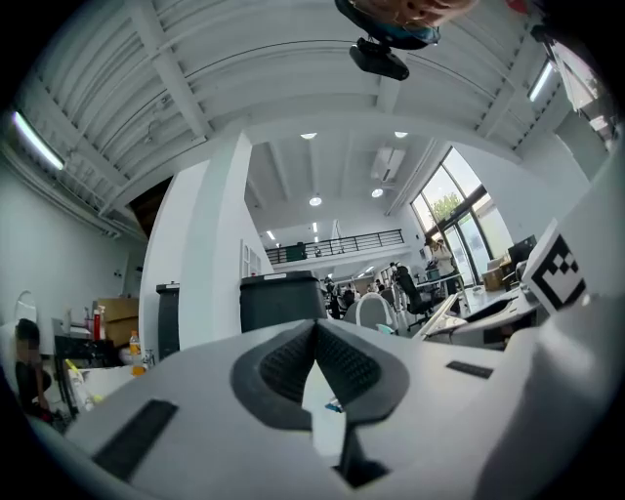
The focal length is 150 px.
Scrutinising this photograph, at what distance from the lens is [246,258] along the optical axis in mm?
2194

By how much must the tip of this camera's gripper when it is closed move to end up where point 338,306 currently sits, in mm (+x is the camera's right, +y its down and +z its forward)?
(879, 1961, 4779)

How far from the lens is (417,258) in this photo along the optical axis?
5798 millimetres

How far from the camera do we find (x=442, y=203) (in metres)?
4.405

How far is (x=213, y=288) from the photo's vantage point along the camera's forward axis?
1.780 feet

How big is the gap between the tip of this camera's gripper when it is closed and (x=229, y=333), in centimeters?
70.6

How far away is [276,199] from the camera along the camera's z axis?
6.725m

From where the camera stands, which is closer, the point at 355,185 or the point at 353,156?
the point at 353,156

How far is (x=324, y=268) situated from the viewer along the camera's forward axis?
21.010ft

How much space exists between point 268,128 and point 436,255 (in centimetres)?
339.5

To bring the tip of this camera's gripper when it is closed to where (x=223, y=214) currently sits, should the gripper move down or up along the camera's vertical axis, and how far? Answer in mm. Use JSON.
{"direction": "up", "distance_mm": 236}

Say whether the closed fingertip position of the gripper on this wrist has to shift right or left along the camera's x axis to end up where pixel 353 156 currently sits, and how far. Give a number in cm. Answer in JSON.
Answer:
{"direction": "right", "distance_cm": 149.8}

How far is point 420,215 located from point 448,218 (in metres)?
1.546

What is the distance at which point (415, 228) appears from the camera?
5792mm

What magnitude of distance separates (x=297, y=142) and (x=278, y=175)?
5.199 ft

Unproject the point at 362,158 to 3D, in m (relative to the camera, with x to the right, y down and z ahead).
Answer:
(1.914, -3.459, 4.977)

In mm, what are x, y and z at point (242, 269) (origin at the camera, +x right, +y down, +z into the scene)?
(-1000, 293, 1967)

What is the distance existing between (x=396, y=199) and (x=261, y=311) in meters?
7.192

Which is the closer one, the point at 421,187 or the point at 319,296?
the point at 319,296

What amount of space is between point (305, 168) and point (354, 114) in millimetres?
4764

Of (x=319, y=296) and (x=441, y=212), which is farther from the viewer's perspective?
(x=441, y=212)

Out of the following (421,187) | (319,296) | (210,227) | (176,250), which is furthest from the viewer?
(421,187)

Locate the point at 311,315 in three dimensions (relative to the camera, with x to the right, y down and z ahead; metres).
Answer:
(-0.011, 0.387, 0.799)

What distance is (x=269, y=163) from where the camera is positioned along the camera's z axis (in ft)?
16.422

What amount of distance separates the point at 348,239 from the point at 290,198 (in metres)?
3.346

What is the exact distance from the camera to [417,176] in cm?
487.3

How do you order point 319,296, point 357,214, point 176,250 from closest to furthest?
point 319,296 → point 176,250 → point 357,214
